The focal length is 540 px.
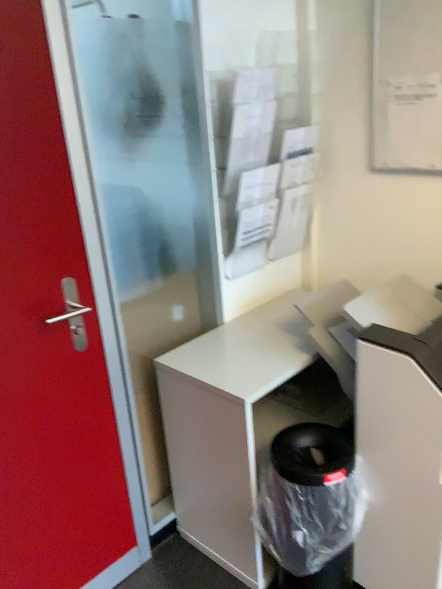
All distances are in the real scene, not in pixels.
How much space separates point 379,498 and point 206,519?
2.18ft

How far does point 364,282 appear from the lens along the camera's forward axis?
2.20m

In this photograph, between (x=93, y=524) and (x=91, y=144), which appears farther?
(x=93, y=524)

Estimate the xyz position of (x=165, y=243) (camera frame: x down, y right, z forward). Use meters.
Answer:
(-0.26, -0.28, 2.77)

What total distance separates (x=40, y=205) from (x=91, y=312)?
0.36 m

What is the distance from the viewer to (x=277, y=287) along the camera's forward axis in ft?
7.34

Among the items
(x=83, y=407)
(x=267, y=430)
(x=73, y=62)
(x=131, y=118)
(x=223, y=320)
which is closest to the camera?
(x=73, y=62)

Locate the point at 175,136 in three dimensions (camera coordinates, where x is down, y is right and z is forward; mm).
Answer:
(-538, -155, 1851)

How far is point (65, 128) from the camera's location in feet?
4.68

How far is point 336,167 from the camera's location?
7.03 ft

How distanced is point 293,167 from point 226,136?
0.34 meters

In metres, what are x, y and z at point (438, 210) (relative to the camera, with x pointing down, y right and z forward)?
(-0.29, 0.76, 1.89)

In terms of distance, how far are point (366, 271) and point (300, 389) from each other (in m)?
0.55

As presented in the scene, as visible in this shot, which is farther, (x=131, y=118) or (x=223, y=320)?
(x=223, y=320)

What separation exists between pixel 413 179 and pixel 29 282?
1.34 metres

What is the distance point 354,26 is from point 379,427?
4.54ft

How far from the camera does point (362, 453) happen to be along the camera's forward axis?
5.19 ft

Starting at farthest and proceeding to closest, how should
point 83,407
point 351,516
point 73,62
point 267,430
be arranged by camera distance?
point 267,430 → point 83,407 → point 351,516 → point 73,62

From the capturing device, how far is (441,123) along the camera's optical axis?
1.78 meters

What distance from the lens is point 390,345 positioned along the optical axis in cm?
145

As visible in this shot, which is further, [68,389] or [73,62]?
[68,389]

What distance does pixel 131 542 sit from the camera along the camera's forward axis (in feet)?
6.26

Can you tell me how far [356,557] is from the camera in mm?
1748
